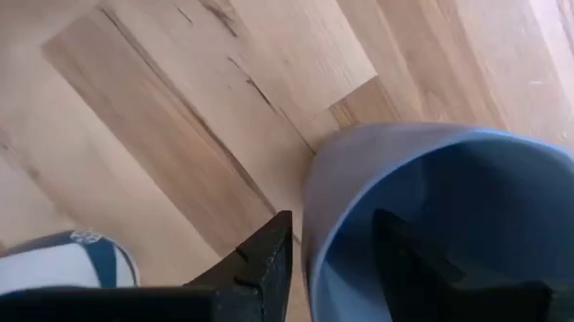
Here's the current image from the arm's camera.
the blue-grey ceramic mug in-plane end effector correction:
Right by 2.5 inches, then up by 0.2 inches
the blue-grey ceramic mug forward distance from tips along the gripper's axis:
0.6 inches
